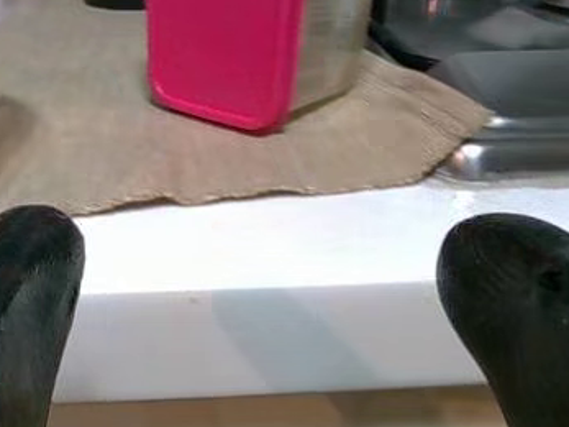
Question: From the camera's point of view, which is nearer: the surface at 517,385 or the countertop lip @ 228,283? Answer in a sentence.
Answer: Of the two, the surface at 517,385 and the countertop lip @ 228,283, the one nearest the camera is the surface at 517,385.

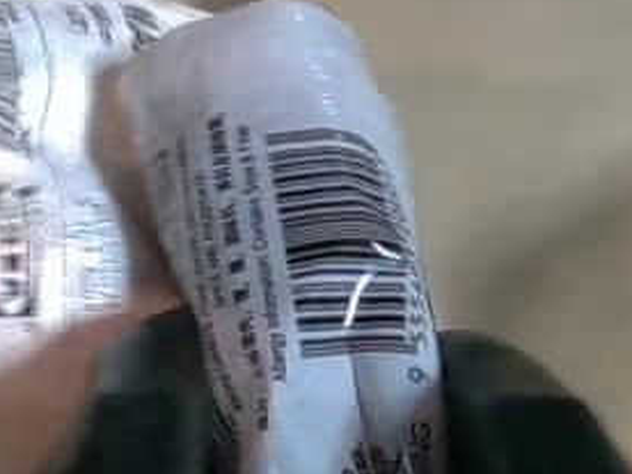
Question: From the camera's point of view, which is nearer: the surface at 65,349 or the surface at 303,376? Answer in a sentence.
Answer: Of the two, the surface at 65,349 and the surface at 303,376, the one nearest the camera is the surface at 303,376.

